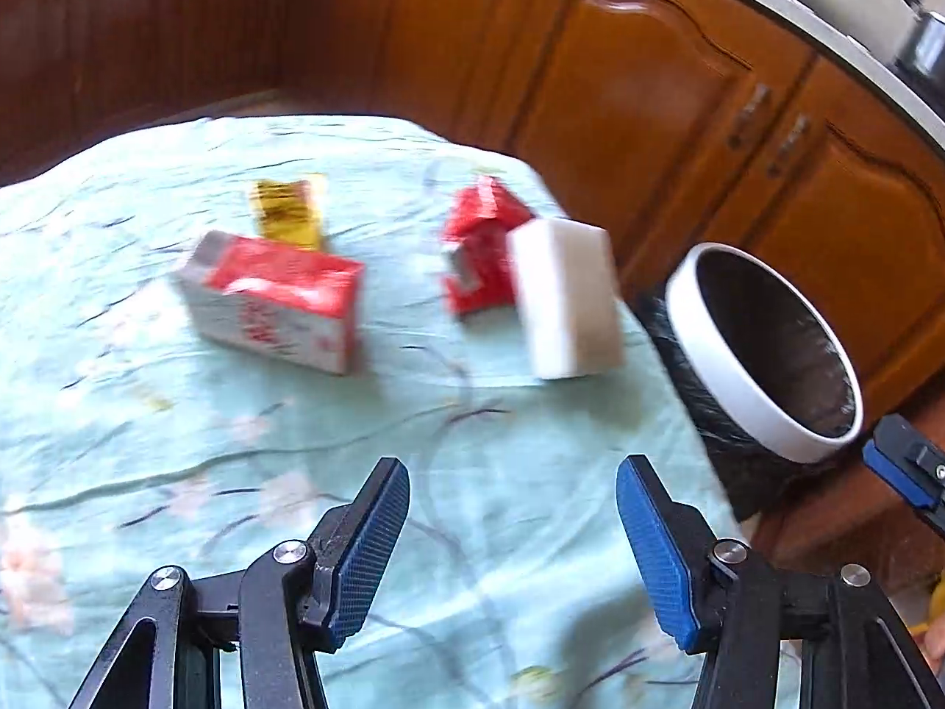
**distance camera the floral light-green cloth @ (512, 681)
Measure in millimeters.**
137 millimeters or so.

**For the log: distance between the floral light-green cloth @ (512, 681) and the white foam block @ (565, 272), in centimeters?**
~18.3 centimeters

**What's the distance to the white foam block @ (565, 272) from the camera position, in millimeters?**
Looks like 218 millimeters.

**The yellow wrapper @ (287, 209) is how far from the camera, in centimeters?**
The yellow wrapper @ (287, 209) sits about 20.2 centimeters away.

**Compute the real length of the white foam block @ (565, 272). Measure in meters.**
Best guess, 0.078 meters.

